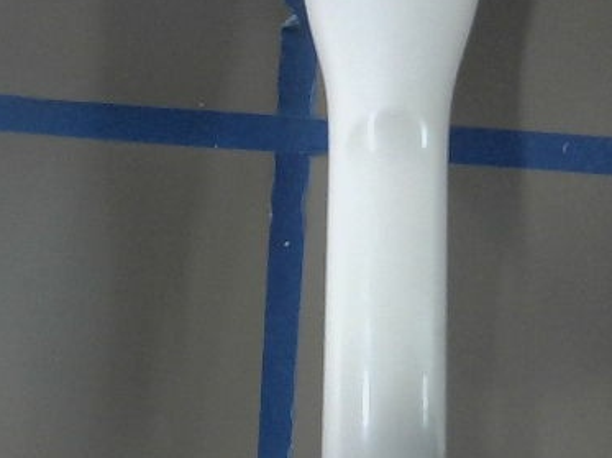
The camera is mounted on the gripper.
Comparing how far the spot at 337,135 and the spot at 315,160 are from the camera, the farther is the spot at 315,160.
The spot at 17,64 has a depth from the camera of 20.1 centimetres.
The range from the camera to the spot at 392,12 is 14.6 centimetres.
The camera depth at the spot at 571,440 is 21.8 centimetres.
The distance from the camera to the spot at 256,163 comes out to 20.3 centimetres.
